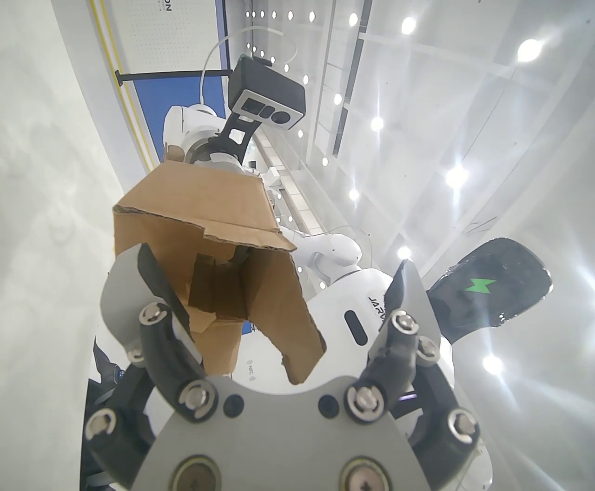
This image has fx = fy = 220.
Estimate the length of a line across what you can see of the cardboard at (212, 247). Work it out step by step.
Actual span ≈ 15.4 cm
Edges: (153, 170), (309, 374)
Span in the image = √((309 − 153)² + (374 − 170)²) = 257 px
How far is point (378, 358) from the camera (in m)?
0.070
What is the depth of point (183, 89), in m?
2.357
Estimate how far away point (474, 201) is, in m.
3.414
